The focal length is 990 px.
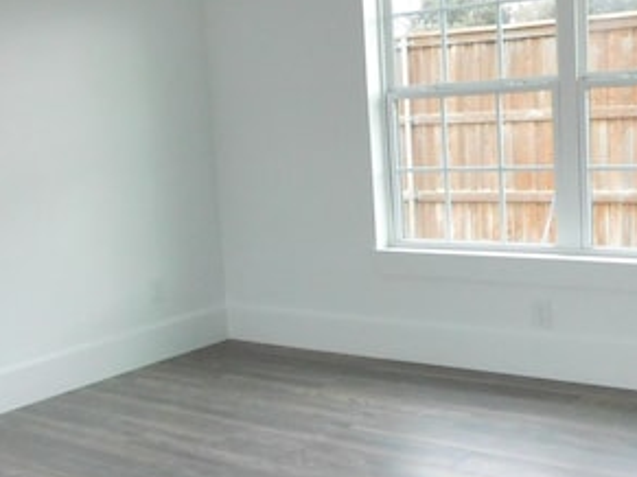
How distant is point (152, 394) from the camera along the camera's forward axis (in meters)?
4.53

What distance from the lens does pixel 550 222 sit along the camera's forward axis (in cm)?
459

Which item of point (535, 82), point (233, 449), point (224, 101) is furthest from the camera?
point (224, 101)

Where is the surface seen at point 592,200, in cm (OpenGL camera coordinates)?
(116, 16, -448)

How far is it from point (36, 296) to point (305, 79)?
1734 millimetres

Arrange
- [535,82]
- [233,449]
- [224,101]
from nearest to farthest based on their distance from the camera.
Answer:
[233,449]
[535,82]
[224,101]

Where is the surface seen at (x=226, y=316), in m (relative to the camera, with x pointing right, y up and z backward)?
(-0.52, -0.44, -5.55)

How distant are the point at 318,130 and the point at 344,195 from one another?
0.36 meters

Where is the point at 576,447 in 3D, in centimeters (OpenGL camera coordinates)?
(91, -75, -371)

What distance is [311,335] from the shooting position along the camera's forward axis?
5.24 metres

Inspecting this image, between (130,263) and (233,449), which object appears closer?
(233,449)

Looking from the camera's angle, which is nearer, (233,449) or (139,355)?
(233,449)

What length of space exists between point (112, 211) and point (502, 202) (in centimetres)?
187

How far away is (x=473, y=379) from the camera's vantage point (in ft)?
15.0

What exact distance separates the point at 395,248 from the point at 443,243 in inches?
9.7

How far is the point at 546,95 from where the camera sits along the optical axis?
452 cm

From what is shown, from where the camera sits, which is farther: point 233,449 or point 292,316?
point 292,316

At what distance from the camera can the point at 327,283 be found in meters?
5.16

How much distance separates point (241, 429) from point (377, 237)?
1372 mm

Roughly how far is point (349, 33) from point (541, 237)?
132 centimetres

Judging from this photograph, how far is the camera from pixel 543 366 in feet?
15.0

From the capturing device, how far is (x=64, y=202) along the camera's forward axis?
15.2 ft

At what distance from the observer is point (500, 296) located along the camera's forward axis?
15.3 ft
